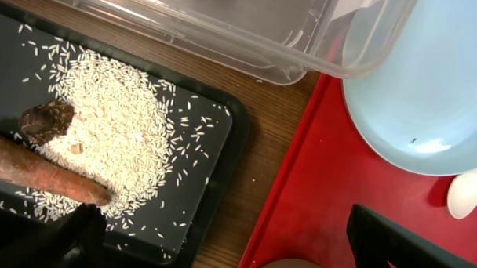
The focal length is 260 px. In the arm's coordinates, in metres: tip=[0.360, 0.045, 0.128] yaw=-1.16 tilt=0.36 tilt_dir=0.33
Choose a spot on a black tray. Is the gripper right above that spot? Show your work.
Black tray: pixel (5, 99)
Going straight down, the gripper lands at: (221, 150)
Error right in the picture ≈ -0.182 m
Error up in the picture ≈ 0.045 m
Picture right, in the arm's axes = (cos(yaw), sin(yaw)) = (cos(-1.16), sin(-1.16)) = (0.399, -0.917)
Picture up, in the arm's axes = (-sin(yaw), cos(yaw)) = (0.917, 0.399)
Move = error right × picture right + error up × picture up = -0.182 × (0.399, -0.917) + 0.045 × (0.917, 0.399) = (-0.031, 0.185) m
Target = tip + move = (0.360, 0.045) + (-0.031, 0.185) = (0.329, 0.230) m
Distance to move = √((-0.031)² + 0.185²) = 0.188 m
Lined up (within 0.02 m)? 0.188 ≥ 0.02, so no
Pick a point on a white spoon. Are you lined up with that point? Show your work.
White spoon: pixel (462, 194)
Going straight down, the gripper lands at: (221, 150)
Error right in the picture ≈ 0.222 m
Error up in the picture ≈ -0.040 m
Picture right, in the arm's axes = (cos(yaw), sin(yaw)) = (cos(-1.16), sin(-1.16)) = (0.399, -0.917)
Picture up, in the arm's axes = (-sin(yaw), cos(yaw)) = (0.917, 0.399)
Move = error right × picture right + error up × picture up = 0.222 × (0.399, -0.917) + (-0.040) × (0.917, 0.399) = (0.052, -0.220) m
Target = tip + move = (0.360, 0.045) + (0.052, -0.220) = (0.412, -0.175) m
Distance to move = √(0.052² + (-0.220)²) = 0.226 m
Lined up (within 0.02 m)? 0.226 ≥ 0.02, so no
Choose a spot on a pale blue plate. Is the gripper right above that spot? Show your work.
Pale blue plate: pixel (411, 103)
Going straight down, the gripper lands at: (221, 150)
Error right in the picture ≈ 0.171 m
Error up in the picture ≈ 0.044 m
Picture right, in the arm's axes = (cos(yaw), sin(yaw)) = (cos(-1.16), sin(-1.16)) = (0.399, -0.917)
Picture up, in the arm's axes = (-sin(yaw), cos(yaw)) = (0.917, 0.399)
Move = error right × picture right + error up × picture up = 0.171 × (0.399, -0.917) + 0.044 × (0.917, 0.399) = (0.109, -0.139) m
Target = tip + move = (0.360, 0.045) + (0.109, -0.139) = (0.469, -0.094) m
Distance to move = √(0.109² + (-0.139)²) = 0.177 m
Lined up (within 0.02 m)? 0.177 ≥ 0.02, so no
